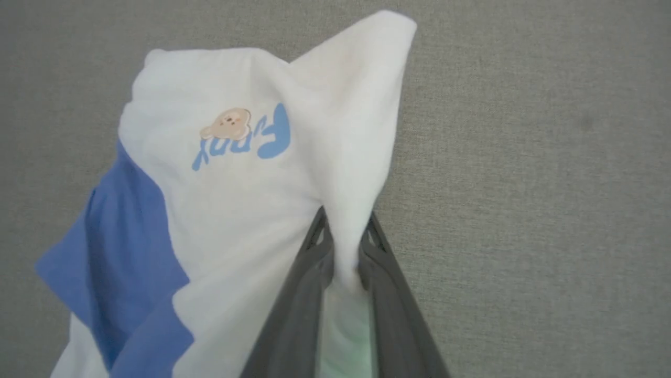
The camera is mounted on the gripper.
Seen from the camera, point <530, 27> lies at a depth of 17.4 centimeters.
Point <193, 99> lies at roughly 12.9 centimeters from the camera.
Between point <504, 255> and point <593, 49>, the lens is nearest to point <504, 255>.
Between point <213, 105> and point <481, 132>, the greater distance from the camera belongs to point <481, 132>.
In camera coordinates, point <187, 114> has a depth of 12.7 centimeters.
